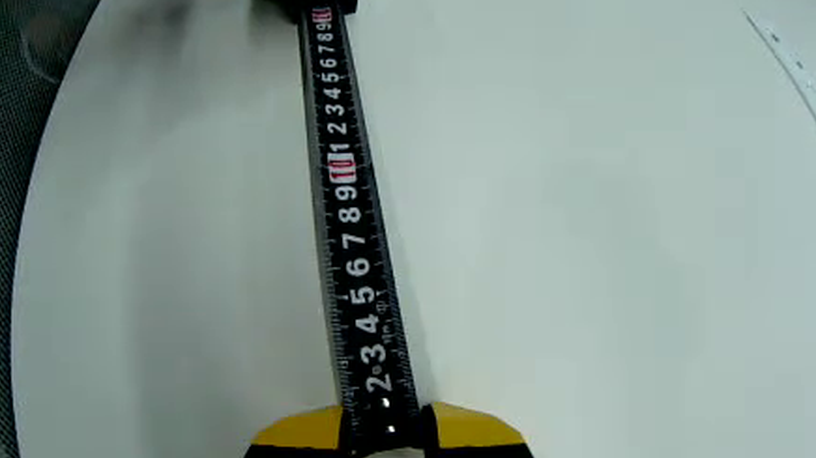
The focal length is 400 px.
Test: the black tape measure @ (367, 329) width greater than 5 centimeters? no
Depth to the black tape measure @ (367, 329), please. Maybe 0.118 meters.
